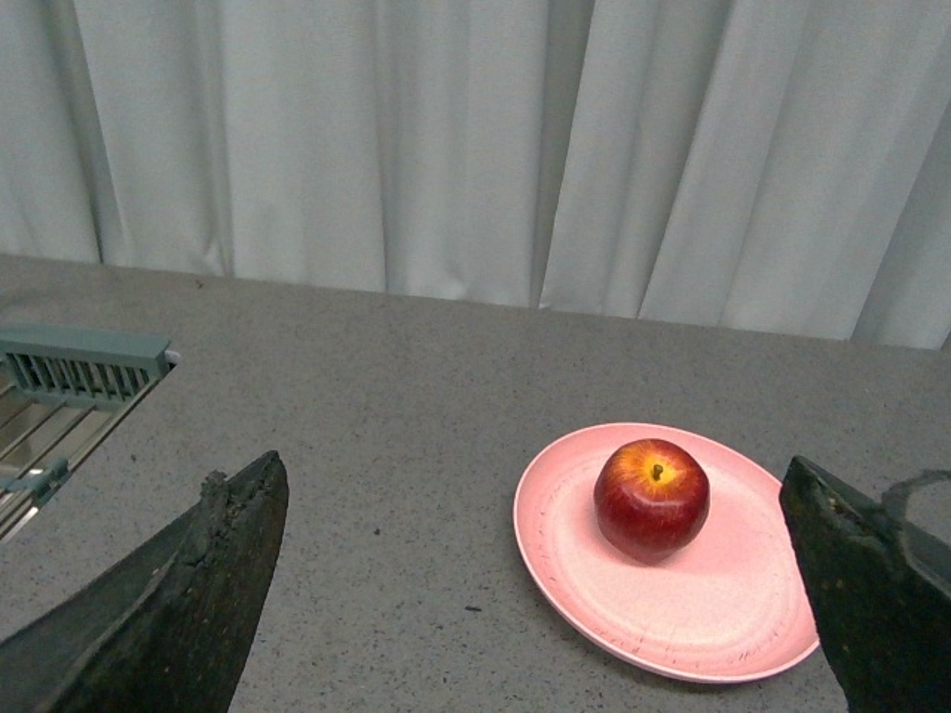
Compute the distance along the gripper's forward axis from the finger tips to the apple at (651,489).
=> 0.224 m
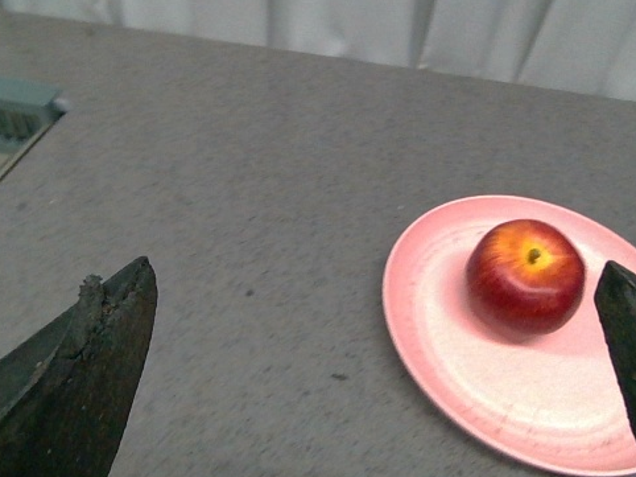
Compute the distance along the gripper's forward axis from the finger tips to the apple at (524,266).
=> 0.195 m
